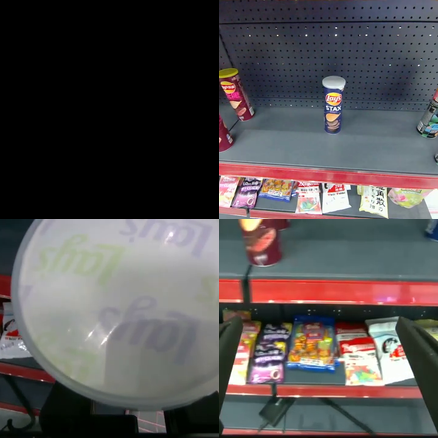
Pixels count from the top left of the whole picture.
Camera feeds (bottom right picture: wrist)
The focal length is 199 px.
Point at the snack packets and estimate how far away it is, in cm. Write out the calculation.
Position in the image: (312, 350)
Edge pixels: (290, 340), (336, 346)
Size in the image = √((336 - 290)² + (346 - 340)²) = 46 px
Physical size ≈ 16.5 cm
Depth = focal length × physical size / size in the image = 199 × 16.5 / 46 = 71.4 cm
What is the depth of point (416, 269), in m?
0.35
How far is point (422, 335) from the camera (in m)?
0.11
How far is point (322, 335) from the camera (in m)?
0.74
